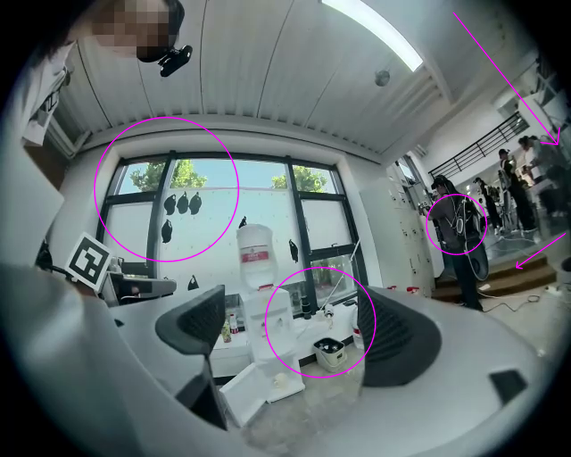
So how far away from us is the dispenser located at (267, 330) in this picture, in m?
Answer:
0.73 m
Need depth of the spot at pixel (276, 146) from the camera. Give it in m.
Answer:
1.82 m
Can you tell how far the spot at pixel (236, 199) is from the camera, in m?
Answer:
1.63 m
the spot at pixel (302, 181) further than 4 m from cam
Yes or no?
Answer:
no
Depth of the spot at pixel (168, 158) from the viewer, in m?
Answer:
1.39 m
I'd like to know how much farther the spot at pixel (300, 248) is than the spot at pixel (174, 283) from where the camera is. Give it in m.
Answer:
1.45 m
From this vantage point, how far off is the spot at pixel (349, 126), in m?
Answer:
1.84 m
